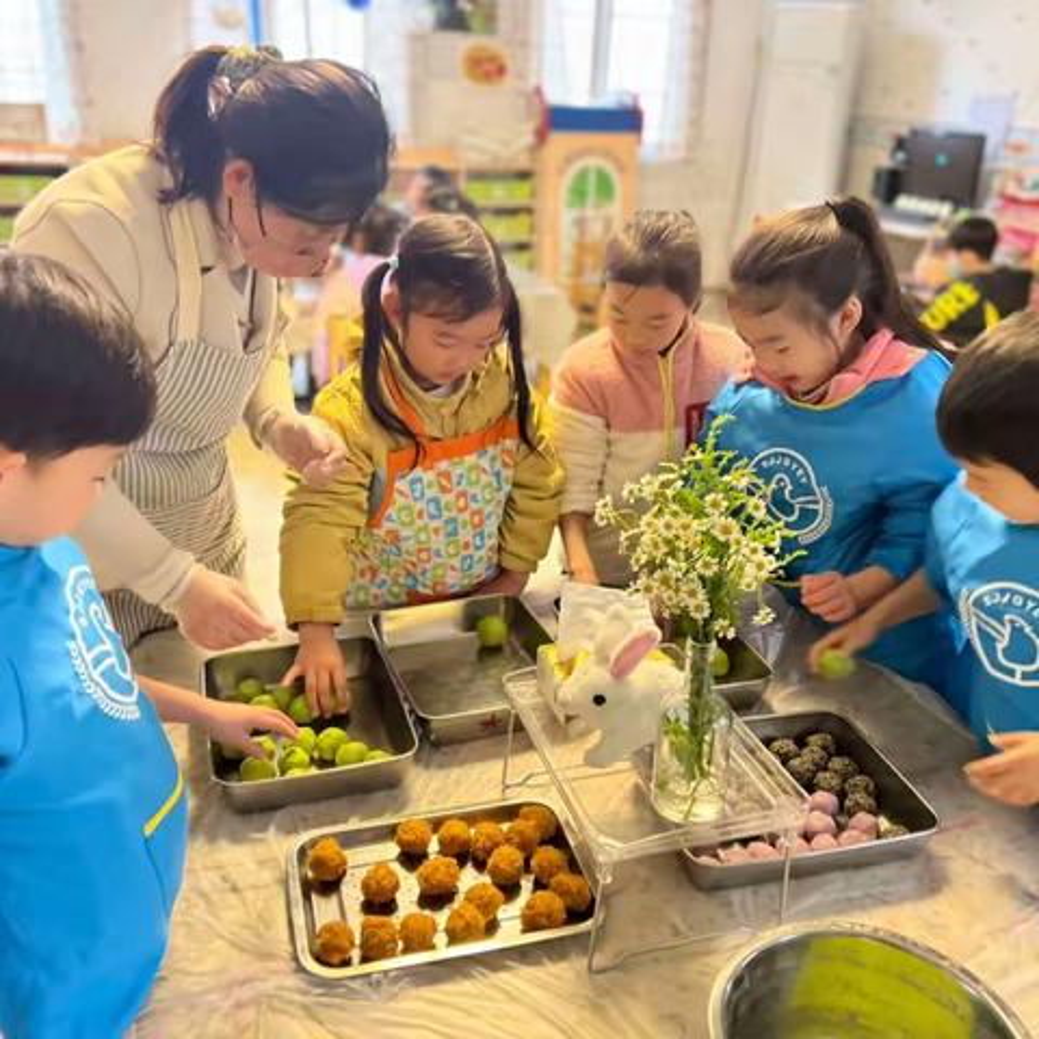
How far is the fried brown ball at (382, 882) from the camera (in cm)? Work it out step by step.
Edge pixels: (380, 862), (380, 907)
Actual size ≈ 3.9 cm
Size in the image = 907 − 862 = 45 px
Focal length ≈ 1060 px
Depth = focal length × actual size / size in the image = 1060 × 3.9 / 45 = 91.9 cm
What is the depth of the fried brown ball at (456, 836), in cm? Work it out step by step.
Edge pixels: (457, 817), (457, 859)
Actual size ≈ 3.9 cm
Size in the image = 859 − 817 = 42 px
Depth = focal length × actual size / size in the image = 1060 × 3.9 / 42 = 98.4 cm
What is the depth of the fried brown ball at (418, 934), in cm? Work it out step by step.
Edge pixels: (418, 911), (418, 952)
Actual size ≈ 3.4 cm
Size in the image = 952 − 911 = 41 px
Depth = focal length × actual size / size in the image = 1060 × 3.4 / 41 = 87.9 cm
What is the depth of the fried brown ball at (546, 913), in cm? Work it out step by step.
Edge pixels: (520, 914), (568, 914)
Actual size ≈ 4.1 cm
Size in the image = 568 − 520 = 48 px
Depth = focal length × actual size / size in the image = 1060 × 4.1 / 48 = 90.5 cm
